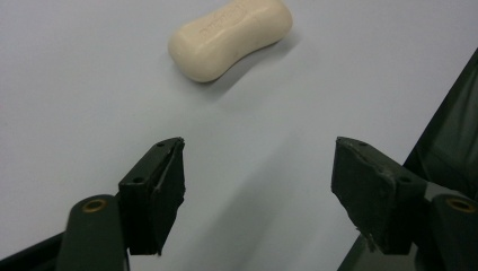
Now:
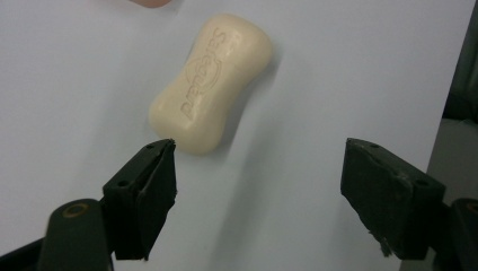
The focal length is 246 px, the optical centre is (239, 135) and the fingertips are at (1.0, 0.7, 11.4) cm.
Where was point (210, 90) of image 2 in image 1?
[229, 28]
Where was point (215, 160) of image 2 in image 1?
[208, 98]
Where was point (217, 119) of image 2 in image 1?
[225, 52]
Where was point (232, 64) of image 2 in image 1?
[255, 17]
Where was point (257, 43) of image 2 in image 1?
[280, 12]
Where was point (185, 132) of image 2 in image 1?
[194, 51]
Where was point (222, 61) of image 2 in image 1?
[248, 12]
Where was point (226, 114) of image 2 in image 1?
[234, 56]
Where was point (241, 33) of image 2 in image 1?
[270, 1]
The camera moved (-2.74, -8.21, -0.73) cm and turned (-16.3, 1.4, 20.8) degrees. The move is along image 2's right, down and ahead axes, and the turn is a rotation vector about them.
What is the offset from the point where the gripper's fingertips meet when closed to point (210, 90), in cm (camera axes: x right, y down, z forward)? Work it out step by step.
In image 1: (229, 28)
Lens distortion: small
Corrected for the turn = (229, 28) rotated by (16.3, -1.4, -20.8) degrees = (162, -54)
Disparity in y = -54 − 90 = -144 px
Pixels from centre = -54 − 135 = -189 px
Depth = (focal length × move down − pixels from centre × move ahead) / disparity = (246 × (-8.21) − (-189) × (-0.73)) / (-144) = (-2019.66 − 137.97) / (-144) = -2157.63 / (-144) = 15.0 cm
Right of the camera = (x − centre x) × depth / focal length = (210 − 239) × 15.0 / 246 = -1.8 cm
Down from the camera = (y − centre y) × depth / focal length = (90 − 135) × 15.0 / 246 = -2.7 cm
Offset = (right, down, depth) − fingertips = (-1.8, -2.7, 15.0) − (1.0, 0.7, 11.4) = (-2.8, -3.4, 3.6) cm
Between the fingers? no
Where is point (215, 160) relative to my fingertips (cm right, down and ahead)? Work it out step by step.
In image 1: (208, 98)
Lens distortion: small
Corrected for the turn = (208, 98) rotated by (16.3, -1.4, -20.8) degrees = (174, 39)
Disparity in y = 39 − 160 = -121 px
Pixels from centre = 39 − 135 = -96 px
Depth = (focal length × move down − pixels from centre × move ahead) / disparity = (246 × (-8.21) − (-96) × (-0.73)) / (-121) = (-2019.66 − 70.08) / (-121) = -2089.74 / (-121) = 17.3 cm
Right of the camera = (x − centre x) × depth / focal length = (215 − 239) × 17.3 / 246 = -1.7 cm
Down from the camera = (y − centre y) × depth / focal length = (160 − 135) × 17.3 / 246 = 1.8 cm
Offset = (right, down, depth) − fingertips = (-1.7, 1.8, 17.3) − (1.0, 0.7, 11.4) = (-2.7, 1.1, 5.9) cm
Between the fingers? no
